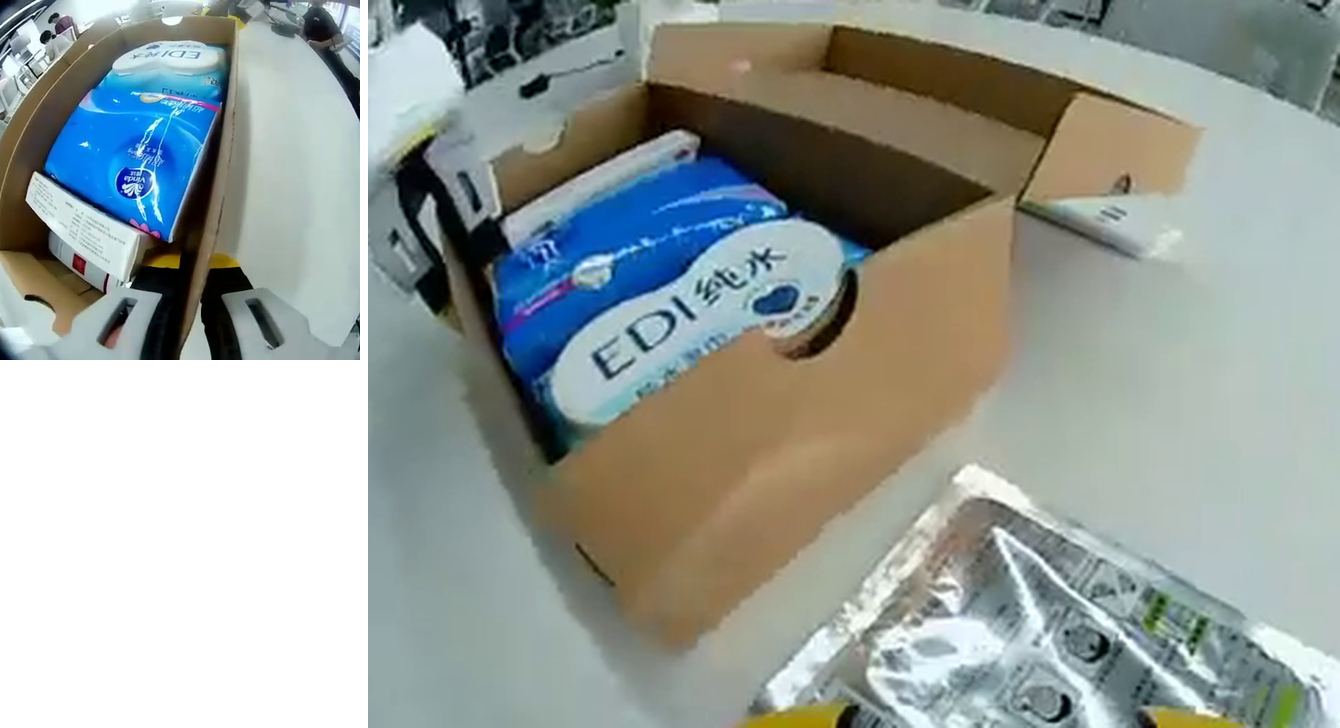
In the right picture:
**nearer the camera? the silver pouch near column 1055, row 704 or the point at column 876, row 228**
The silver pouch near column 1055, row 704 is the nearer one.

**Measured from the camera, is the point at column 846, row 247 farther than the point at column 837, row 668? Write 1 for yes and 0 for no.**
1

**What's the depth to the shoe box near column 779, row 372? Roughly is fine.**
0.14 metres.

